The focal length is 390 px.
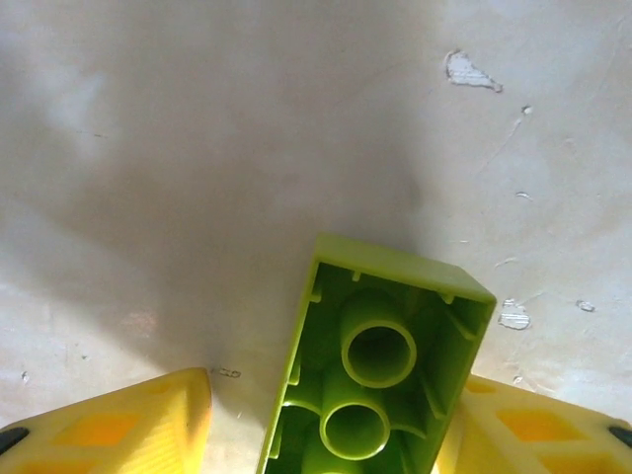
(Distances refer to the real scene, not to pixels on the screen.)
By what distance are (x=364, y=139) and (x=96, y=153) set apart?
0.06 m

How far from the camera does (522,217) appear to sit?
0.08 metres

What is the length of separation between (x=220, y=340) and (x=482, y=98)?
0.257 ft

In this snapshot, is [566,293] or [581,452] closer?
[581,452]

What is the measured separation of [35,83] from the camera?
8.0 cm

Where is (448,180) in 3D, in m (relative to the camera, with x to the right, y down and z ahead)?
(0.028, -0.013, 0.082)

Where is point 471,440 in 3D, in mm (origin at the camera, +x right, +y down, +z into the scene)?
(28, 36, 69)

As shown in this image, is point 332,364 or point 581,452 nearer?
point 581,452

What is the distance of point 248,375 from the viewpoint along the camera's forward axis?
0.308ft

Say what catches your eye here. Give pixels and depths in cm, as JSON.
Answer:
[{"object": "upturned lime-green plastic brick", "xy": [380, 360], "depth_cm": 7.7}]

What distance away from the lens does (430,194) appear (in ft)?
0.27

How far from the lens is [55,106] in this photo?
0.265 feet

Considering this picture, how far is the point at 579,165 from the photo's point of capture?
0.265ft

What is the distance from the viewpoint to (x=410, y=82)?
7.8 centimetres

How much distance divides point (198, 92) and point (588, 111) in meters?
0.08

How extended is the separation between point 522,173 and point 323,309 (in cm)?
5.1

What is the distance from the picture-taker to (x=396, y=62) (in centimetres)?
7.7
